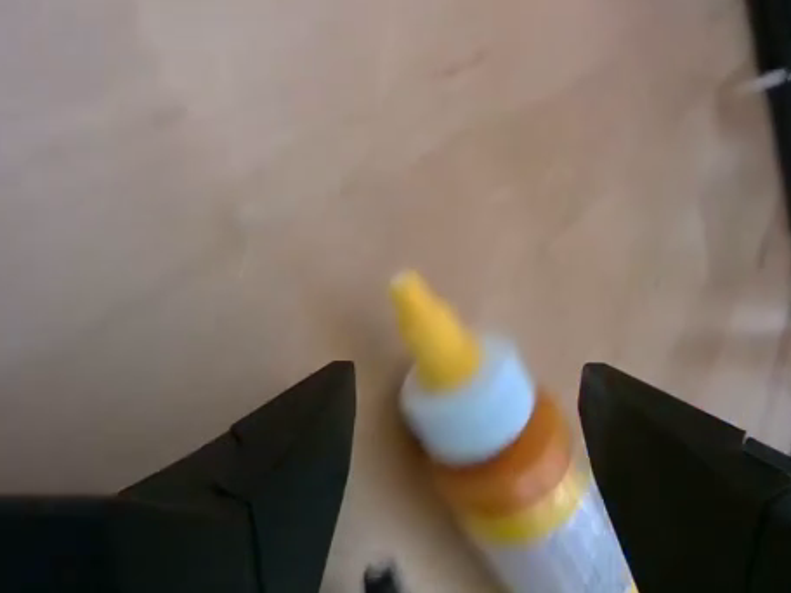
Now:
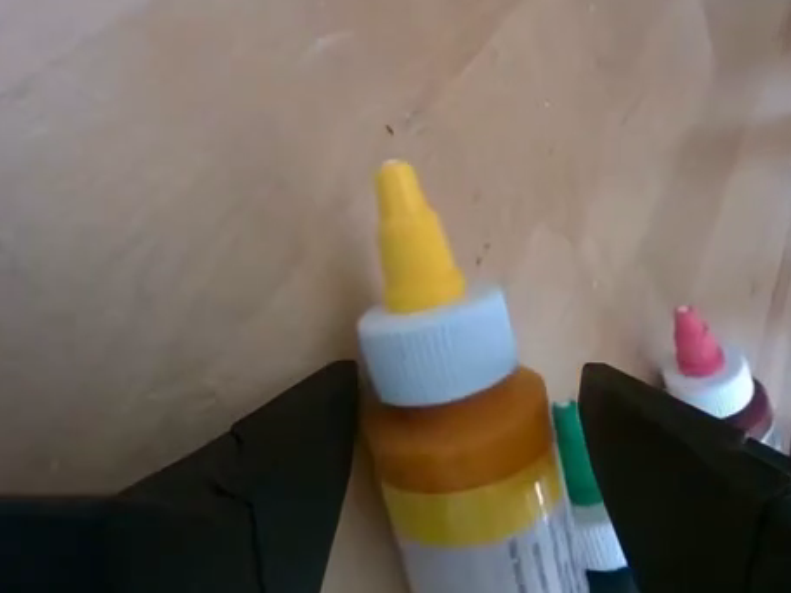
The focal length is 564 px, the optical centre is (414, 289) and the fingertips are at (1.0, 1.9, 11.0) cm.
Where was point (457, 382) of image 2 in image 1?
[493, 438]
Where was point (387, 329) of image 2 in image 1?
[430, 409]
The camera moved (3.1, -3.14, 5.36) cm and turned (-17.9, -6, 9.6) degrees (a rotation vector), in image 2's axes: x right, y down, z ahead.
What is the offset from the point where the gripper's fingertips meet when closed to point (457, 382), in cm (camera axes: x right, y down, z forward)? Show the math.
In image 1: (493, 438)
Lens distortion: small
With the camera's turn undone = (493, 438) rotated by (17.9, 6, -9.6) degrees = (560, 240)
Shift in y = 240 - 382 = -142 px
Pixels from centre = 240 - 289 = -49 px
Depth = (focal length × move down - pixels from centre × move ahead) / shift = (564 × (-3.14) - (-49) × 5.36) / (-142) = (-1770.96 - (-262.64)) / (-142) = -1508.32 / (-142) = 10.6 cm
Right of the camera = (x - centre x) × depth / focal length = (457 - 414) × 10.6 / 564 = 0.8 cm
Down from the camera = (y - centre y) × depth / focal length = (382 - 289) × 10.6 / 564 = 1.7 cm
From the fingertips = (right, down, depth) - fingertips = (0.8, 1.7, 10.6) - (1.0, 1.9, 11.0) = (-0.2, -0.2, -0.4) cm
Would the fingertips close on that exact spot? yes
